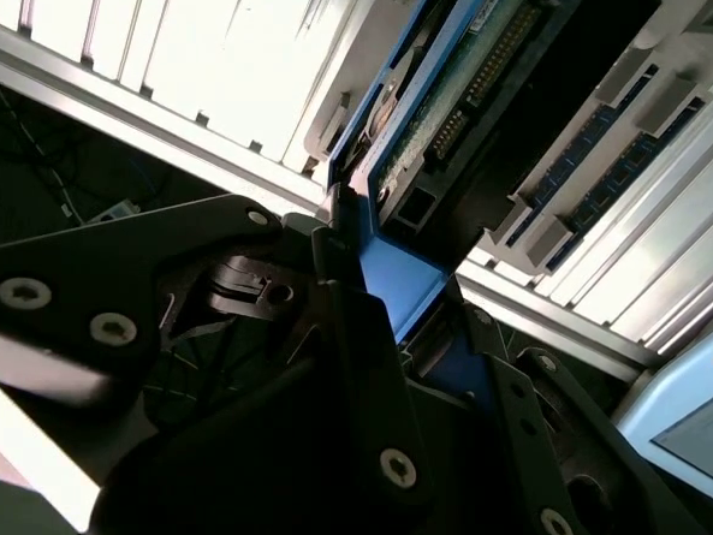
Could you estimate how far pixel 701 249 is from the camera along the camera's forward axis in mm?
367

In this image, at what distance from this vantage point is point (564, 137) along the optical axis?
0.318 metres

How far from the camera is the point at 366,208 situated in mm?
139

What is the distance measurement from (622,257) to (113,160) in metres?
1.197

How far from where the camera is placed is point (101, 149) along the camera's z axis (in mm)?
1183

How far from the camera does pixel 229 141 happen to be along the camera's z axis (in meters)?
0.331

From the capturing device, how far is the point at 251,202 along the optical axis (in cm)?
11.4

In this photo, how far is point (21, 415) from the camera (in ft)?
0.203

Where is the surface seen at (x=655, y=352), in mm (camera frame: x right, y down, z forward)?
(263, 75, 417)

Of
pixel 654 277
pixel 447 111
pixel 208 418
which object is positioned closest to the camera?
pixel 208 418

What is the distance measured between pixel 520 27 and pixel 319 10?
0.714 feet

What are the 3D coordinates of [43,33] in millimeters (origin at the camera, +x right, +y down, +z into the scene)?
(-199, -149, 298)

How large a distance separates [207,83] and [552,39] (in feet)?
0.868

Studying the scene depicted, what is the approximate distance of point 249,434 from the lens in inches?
2.64

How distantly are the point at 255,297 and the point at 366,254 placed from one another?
0.104 feet

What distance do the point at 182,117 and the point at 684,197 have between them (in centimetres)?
36.3

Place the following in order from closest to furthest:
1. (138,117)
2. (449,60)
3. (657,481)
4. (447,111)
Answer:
(657,481), (447,111), (449,60), (138,117)

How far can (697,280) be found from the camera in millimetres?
381

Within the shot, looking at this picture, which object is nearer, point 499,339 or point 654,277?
point 499,339

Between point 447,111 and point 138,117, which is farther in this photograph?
point 138,117

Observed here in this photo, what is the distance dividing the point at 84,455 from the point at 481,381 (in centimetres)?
7.3

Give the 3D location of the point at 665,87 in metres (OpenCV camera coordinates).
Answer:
(0.193, -0.113, 0.298)

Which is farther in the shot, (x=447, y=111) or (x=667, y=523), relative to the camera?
(x=447, y=111)
